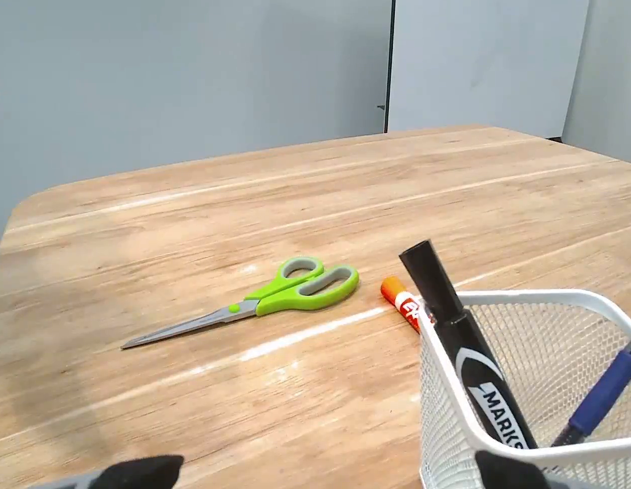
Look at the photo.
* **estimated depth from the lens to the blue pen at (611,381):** 7.3 inches
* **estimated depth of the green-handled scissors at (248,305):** 15.7 inches
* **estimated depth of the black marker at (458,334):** 7.9 inches
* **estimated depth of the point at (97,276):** 18.2 inches
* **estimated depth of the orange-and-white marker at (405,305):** 15.4 inches
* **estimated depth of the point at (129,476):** 3.5 inches
